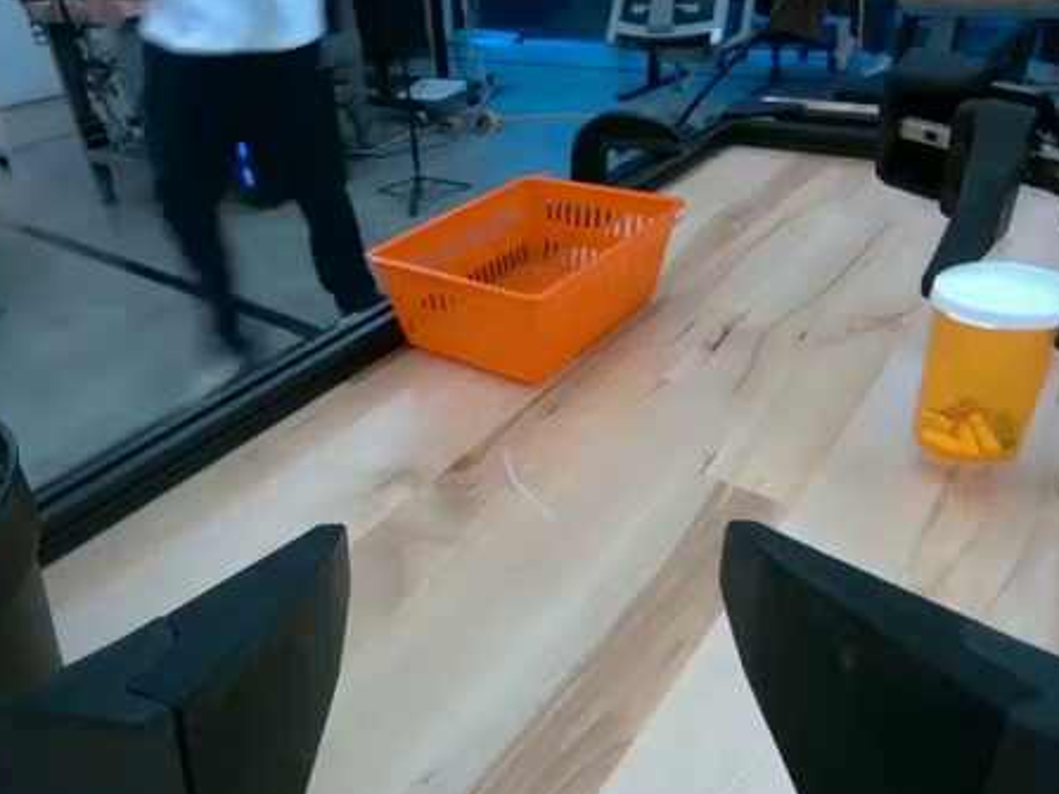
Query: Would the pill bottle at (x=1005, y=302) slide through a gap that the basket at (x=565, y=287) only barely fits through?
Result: Yes.
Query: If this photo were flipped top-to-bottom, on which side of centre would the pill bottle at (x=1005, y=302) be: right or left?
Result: Right.
